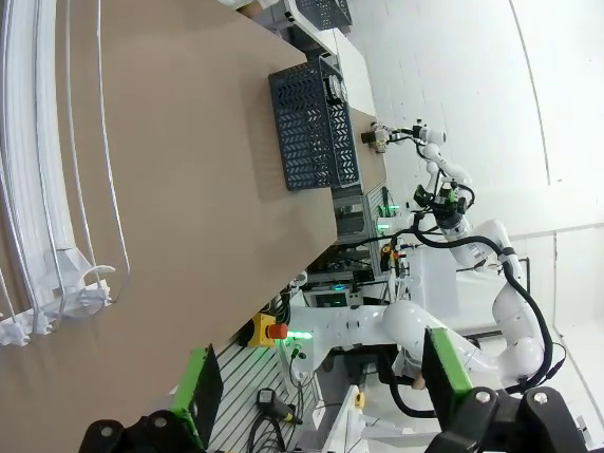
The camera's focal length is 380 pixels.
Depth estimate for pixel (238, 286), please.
approx. 0.625 m

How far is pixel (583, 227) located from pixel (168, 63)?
approx. 4.451 m

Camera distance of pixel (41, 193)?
approx. 0.298 m

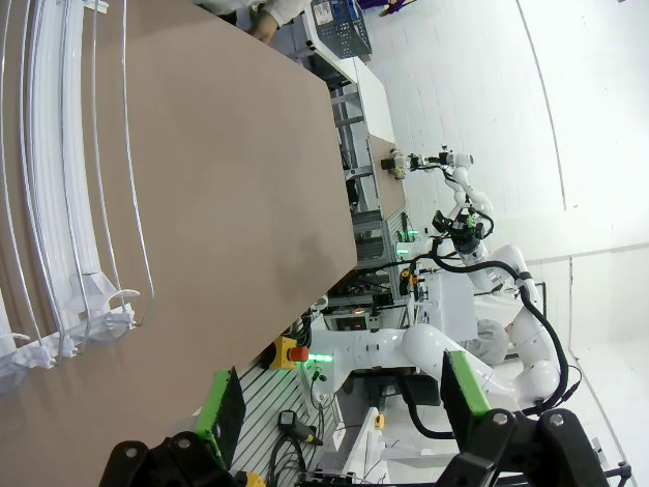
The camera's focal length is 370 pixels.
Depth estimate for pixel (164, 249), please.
approx. 0.430 m

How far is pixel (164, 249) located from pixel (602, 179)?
approx. 4.532 m

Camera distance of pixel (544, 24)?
approx. 3.457 m

